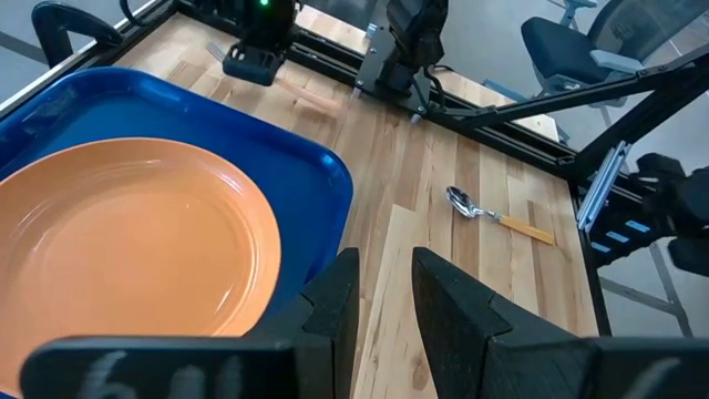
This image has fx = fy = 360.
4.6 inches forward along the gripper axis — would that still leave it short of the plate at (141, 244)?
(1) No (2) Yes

2

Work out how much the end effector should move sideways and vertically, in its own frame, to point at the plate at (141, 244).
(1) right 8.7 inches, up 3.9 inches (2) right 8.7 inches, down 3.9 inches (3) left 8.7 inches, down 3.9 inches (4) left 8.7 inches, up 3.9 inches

3

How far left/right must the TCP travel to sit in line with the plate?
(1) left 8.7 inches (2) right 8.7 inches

1

